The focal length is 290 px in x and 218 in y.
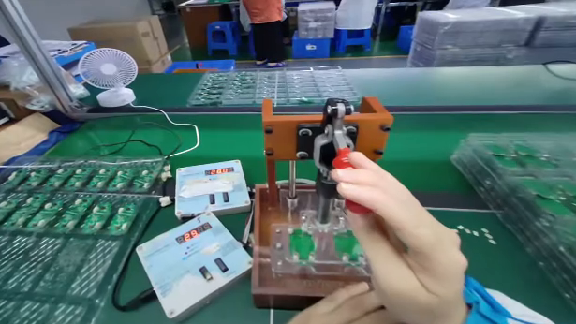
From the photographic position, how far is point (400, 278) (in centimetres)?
22.1

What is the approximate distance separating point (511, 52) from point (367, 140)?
2505 millimetres

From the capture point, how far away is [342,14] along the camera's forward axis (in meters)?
3.031

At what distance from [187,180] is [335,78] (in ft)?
2.296

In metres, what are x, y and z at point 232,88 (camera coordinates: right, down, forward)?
(-0.177, -0.306, 0.895)

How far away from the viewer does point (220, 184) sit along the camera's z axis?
1.690 ft

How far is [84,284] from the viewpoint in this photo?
410 mm

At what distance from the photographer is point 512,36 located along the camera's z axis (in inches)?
78.05

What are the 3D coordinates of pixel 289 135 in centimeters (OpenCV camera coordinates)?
(0.0, -3.5, 30.3)

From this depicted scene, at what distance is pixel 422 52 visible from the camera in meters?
2.168

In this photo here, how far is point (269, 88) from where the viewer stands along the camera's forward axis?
89.5cm

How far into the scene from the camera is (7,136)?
703 millimetres

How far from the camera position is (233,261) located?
420 mm

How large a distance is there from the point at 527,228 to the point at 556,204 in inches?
2.22

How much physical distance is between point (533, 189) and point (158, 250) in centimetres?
53.2

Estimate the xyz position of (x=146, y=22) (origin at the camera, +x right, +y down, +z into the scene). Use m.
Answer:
(-1.054, -1.365, 1.825)
